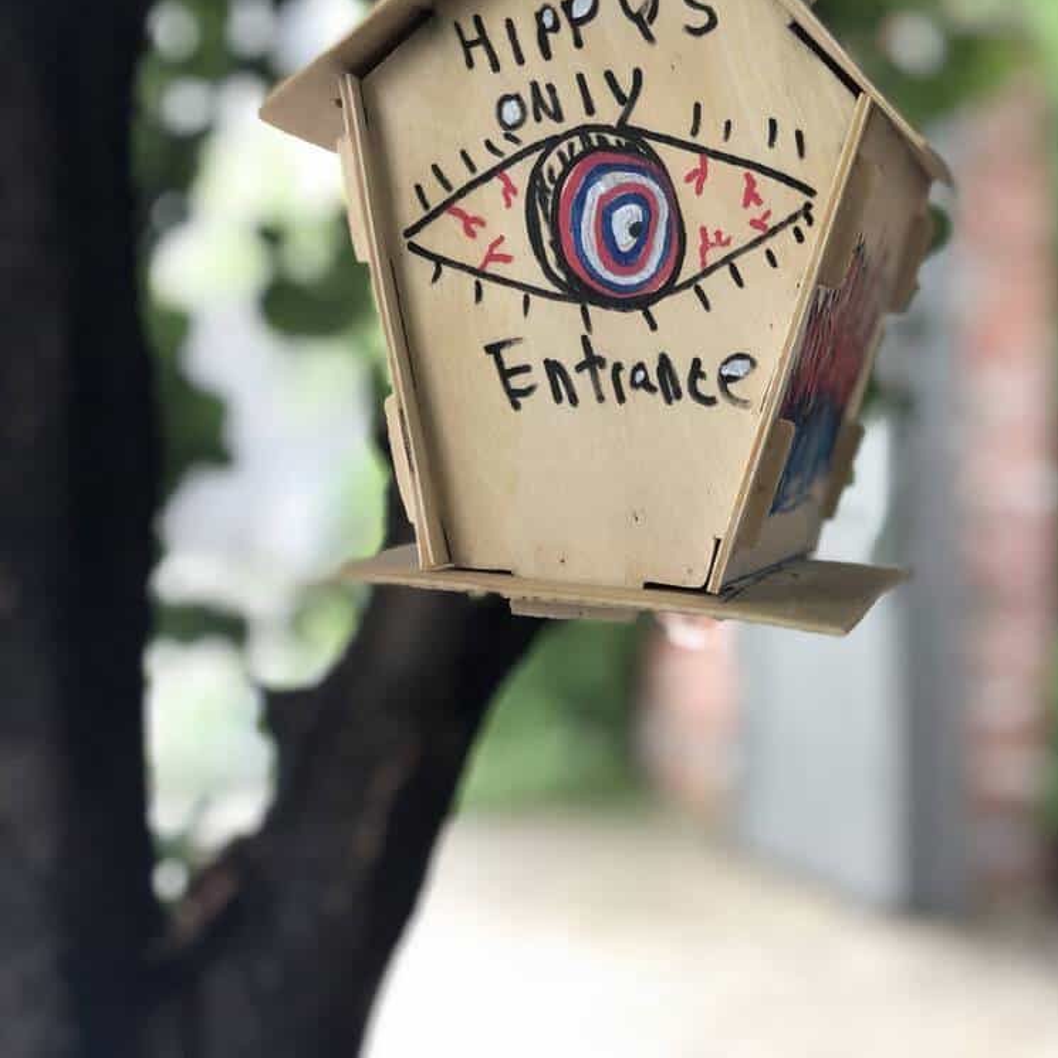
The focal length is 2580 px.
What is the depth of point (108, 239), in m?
0.789
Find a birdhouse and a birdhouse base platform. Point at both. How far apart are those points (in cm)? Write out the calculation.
Birdhouse: pixel (618, 249), depth ≈ 59.9 cm
Birdhouse base platform: pixel (611, 602), depth ≈ 58.6 cm
Difference across the image ≈ 8.1 cm
Depth difference = 59.9 − 58.6 = 1.3 cm
Total distance = √(difference across the image² + depth difference²) = √(8.1² + 1.3²) = 8.2 cm
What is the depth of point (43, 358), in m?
0.766
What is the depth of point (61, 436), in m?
0.771
